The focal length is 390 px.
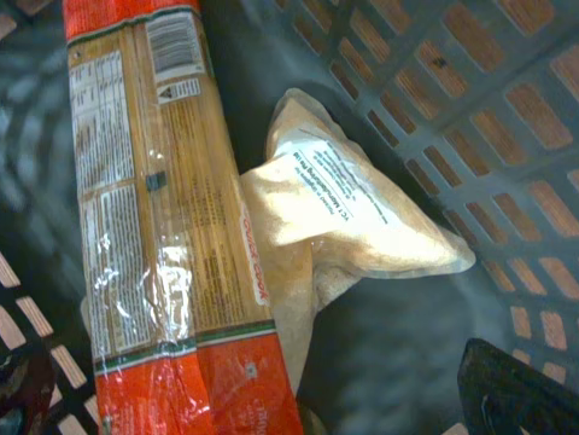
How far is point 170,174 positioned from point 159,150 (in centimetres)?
1.3

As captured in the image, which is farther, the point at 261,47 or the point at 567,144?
the point at 261,47

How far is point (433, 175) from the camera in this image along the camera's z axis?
0.23 metres

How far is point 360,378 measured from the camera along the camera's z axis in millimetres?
253

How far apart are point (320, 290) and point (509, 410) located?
0.17 m

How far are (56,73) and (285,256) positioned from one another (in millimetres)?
209

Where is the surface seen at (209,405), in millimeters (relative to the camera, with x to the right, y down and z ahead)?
(-32, 74, 151)

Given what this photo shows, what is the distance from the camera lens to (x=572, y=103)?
0.444ft

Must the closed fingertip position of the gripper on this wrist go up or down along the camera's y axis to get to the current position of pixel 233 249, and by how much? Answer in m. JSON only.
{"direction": "up", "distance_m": 0.021}

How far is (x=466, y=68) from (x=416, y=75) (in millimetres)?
30

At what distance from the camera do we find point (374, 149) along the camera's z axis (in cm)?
25.8

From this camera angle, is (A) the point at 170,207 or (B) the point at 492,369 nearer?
(B) the point at 492,369

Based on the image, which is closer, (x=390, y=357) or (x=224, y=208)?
(x=224, y=208)

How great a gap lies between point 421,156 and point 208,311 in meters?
0.14

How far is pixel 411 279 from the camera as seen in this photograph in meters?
0.26

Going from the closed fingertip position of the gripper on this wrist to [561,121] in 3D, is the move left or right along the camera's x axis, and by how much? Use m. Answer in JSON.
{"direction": "right", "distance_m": 0.102}

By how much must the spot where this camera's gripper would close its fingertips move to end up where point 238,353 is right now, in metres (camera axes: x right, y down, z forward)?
(-0.014, 0.021, 0.064)

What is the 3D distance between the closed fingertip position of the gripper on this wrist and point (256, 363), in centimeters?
6.9

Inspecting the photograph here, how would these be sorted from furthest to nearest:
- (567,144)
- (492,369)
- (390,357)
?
(390,357)
(567,144)
(492,369)

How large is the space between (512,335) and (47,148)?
32.0 cm

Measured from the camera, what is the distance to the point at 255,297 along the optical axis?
6.49 inches

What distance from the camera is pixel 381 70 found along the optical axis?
207 mm

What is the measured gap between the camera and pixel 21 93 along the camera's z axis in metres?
0.26

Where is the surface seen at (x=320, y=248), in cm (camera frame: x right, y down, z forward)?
(1.6, 1.7, 21.3)

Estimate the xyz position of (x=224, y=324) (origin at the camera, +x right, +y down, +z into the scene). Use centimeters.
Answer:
(-2.7, 4.4, 16.0)

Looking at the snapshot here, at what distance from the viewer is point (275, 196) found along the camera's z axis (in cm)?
19.3

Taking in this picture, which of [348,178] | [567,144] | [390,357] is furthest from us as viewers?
[390,357]
